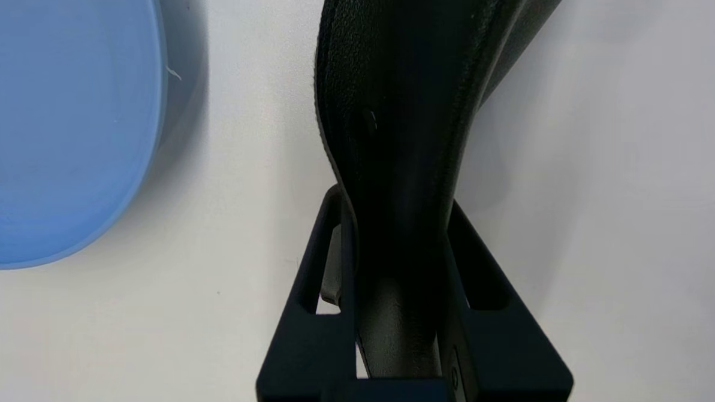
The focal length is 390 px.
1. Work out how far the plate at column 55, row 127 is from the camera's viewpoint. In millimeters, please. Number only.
171
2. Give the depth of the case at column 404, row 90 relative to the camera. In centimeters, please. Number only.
7.5
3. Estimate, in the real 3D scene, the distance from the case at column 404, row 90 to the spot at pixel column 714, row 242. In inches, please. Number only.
7.2
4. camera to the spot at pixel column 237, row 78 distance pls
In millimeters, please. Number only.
162
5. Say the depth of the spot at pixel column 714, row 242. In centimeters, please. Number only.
16.9
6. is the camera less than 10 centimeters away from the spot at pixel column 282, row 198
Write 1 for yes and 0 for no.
0
